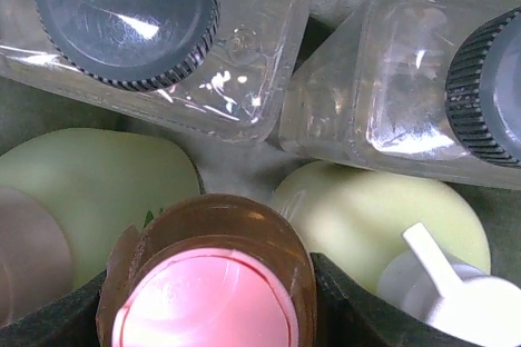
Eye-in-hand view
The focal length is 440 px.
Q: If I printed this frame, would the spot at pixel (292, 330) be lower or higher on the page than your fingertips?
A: In the frame, the spot at pixel (292, 330) appears lower than the fingertips.
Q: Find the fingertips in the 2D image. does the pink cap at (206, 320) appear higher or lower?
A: In the 2D image, the pink cap at (206, 320) appears lower than the fingertips.
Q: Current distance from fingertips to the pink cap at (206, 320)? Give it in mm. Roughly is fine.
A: 70 mm from the fingertips.
